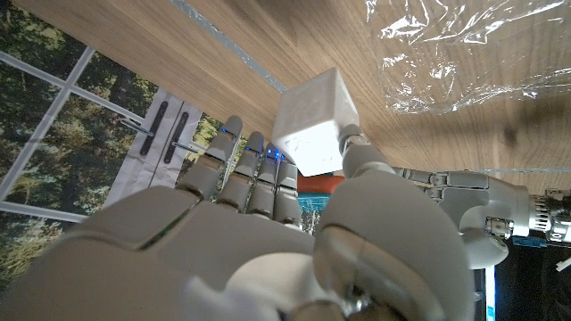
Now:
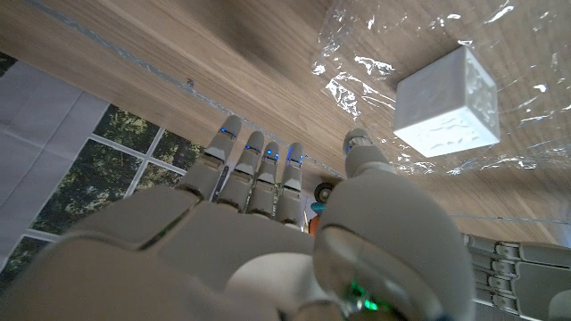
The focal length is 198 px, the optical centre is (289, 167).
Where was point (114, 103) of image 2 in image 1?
out of view
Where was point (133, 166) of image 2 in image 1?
[45, 94]
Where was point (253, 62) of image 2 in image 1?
out of view
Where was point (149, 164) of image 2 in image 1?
[72, 95]
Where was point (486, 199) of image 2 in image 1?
[466, 148]
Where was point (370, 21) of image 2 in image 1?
out of view
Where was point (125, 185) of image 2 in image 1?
[32, 119]
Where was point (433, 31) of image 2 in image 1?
out of view
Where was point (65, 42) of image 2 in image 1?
out of view
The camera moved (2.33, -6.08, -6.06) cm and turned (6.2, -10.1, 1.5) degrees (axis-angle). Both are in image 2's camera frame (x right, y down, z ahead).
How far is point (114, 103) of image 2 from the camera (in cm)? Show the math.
Same point in image 1: out of view, so can't triangulate
Depth: about 45.8 cm
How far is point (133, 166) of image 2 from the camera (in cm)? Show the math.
Same point in image 1: (45, 94)
Lens distortion: small, but non-square pixels can throw off triangulation
Depth: about 47.8 cm
